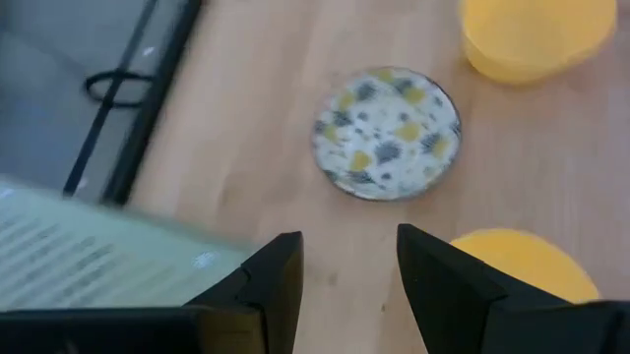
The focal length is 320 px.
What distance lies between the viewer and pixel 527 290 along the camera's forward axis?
0.203ft

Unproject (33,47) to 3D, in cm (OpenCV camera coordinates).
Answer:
(-161.2, -75.2, 179.4)

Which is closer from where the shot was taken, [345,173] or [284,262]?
[284,262]

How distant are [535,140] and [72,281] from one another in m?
0.38

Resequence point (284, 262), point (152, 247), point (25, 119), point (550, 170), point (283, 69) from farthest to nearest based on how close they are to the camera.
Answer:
point (25, 119)
point (283, 69)
point (550, 170)
point (152, 247)
point (284, 262)

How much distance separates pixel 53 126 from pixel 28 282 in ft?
6.02

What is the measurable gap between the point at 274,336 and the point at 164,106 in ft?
1.29

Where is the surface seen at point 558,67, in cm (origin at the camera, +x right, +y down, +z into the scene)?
(20.0, -9.4, 26.2)

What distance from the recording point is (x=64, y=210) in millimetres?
213

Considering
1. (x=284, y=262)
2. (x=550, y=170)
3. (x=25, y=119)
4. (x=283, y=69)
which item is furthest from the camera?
(x=25, y=119)

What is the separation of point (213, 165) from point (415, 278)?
0.31 m

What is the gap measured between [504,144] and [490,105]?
41 millimetres

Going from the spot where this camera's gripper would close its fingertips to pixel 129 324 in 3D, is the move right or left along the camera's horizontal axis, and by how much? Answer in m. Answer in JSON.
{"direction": "left", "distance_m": 0.031}

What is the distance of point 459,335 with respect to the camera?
68 mm

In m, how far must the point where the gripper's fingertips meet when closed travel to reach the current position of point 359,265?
0.20

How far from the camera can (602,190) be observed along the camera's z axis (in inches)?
10.53

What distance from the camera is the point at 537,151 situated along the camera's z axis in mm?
287

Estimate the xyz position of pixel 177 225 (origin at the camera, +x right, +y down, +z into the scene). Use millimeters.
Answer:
(-151, 50, 344)

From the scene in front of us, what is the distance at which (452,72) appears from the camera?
1.073 ft

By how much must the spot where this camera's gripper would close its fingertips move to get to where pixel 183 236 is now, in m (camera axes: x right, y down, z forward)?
(-0.090, 0.015, 0.081)

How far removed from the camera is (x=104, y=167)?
1449 mm

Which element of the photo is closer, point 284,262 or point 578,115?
point 284,262

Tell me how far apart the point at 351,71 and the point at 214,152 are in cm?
17.9

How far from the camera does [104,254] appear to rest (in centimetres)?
19.7

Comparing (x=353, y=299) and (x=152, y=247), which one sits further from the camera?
(x=353, y=299)

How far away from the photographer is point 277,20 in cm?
39.6

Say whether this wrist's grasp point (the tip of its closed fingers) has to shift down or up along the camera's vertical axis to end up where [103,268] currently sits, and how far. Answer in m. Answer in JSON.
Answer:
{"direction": "down", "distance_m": 0.036}
